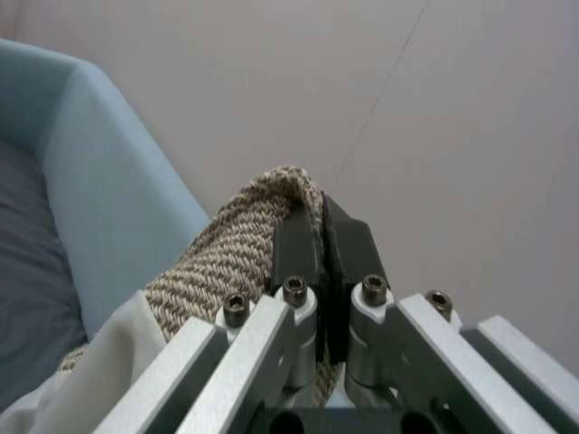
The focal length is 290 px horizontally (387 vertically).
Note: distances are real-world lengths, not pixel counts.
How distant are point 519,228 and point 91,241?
1.02 metres

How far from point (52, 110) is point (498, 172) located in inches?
56.80

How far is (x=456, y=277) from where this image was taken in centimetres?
51.6

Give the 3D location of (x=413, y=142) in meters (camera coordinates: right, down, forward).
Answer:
(0.254, -0.113, 0.584)

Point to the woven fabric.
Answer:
[231,259]

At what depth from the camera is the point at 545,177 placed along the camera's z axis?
0.47 meters

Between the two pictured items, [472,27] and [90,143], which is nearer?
[472,27]

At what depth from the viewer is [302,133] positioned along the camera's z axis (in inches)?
28.23

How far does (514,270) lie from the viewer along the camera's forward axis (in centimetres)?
47.4

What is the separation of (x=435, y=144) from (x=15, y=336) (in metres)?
0.89

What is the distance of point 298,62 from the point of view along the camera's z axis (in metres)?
0.75

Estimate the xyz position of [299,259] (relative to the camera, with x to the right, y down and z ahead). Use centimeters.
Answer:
(0.5, 1.1, 10.4)

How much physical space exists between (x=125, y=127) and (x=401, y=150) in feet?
2.73

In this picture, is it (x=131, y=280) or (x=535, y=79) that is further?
(x=131, y=280)

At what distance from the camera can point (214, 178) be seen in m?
0.85

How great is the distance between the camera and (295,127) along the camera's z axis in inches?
28.73

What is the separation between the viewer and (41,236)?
838 mm

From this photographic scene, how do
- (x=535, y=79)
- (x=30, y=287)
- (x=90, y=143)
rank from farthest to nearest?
(x=90, y=143) > (x=30, y=287) > (x=535, y=79)
